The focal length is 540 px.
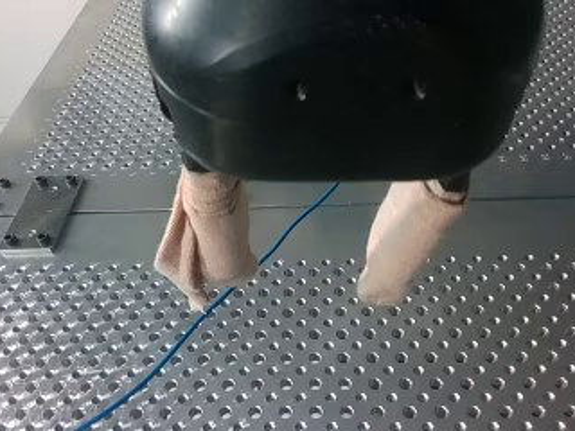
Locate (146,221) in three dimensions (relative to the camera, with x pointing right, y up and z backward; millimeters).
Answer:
(-129, -6, -497)

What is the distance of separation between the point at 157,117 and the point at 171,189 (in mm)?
130

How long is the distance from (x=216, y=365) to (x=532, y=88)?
1.498 ft

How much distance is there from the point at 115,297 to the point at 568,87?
0.517 meters

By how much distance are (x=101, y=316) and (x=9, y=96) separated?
168.0 centimetres

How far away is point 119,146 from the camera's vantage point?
58.6 centimetres

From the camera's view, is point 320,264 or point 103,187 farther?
point 103,187

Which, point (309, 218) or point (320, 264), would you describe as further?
point (309, 218)

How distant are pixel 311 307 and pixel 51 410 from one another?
0.644 ft

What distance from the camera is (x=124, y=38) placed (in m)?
0.769

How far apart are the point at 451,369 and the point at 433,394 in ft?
0.081

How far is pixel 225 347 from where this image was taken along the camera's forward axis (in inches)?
15.56

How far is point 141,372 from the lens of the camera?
0.385m

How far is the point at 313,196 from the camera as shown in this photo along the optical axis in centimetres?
50.6

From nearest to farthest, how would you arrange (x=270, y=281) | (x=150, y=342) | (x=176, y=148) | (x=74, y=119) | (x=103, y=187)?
(x=150, y=342) → (x=270, y=281) → (x=103, y=187) → (x=176, y=148) → (x=74, y=119)

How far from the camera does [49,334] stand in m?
0.413

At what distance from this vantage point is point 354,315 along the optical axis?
40.7 centimetres

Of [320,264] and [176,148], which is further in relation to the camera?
[176,148]

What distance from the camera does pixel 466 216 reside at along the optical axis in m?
0.474

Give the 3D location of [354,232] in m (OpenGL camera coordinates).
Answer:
(0.058, -0.015, -0.469)

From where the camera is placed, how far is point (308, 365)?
379 millimetres

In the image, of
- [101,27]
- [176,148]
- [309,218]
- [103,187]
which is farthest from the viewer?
[101,27]

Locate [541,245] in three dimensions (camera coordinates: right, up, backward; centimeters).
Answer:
(20.5, -2.4, -44.4)
